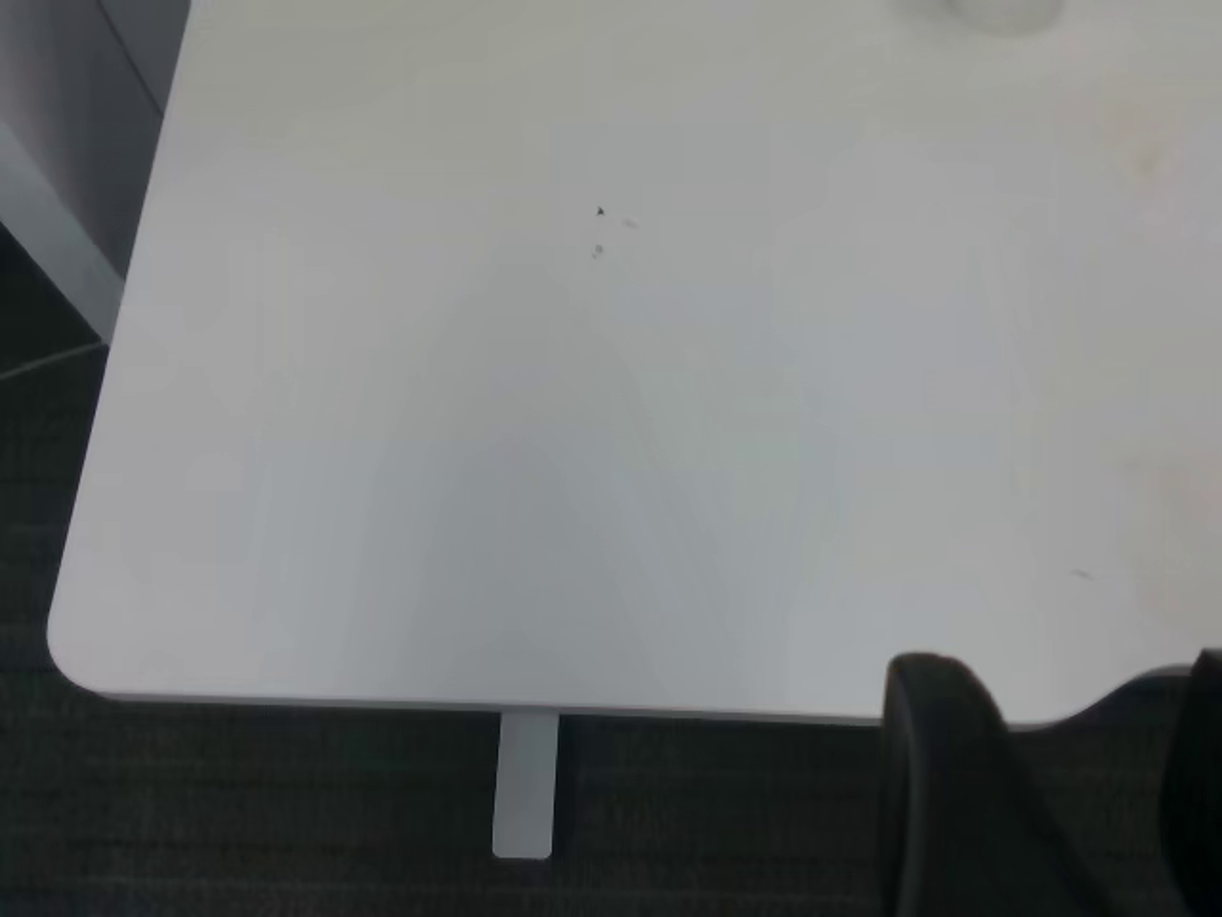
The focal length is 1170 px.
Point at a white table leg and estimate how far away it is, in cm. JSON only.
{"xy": [527, 734], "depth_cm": 131.0}
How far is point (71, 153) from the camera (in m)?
0.599
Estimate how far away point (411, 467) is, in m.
0.512
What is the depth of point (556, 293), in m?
0.545
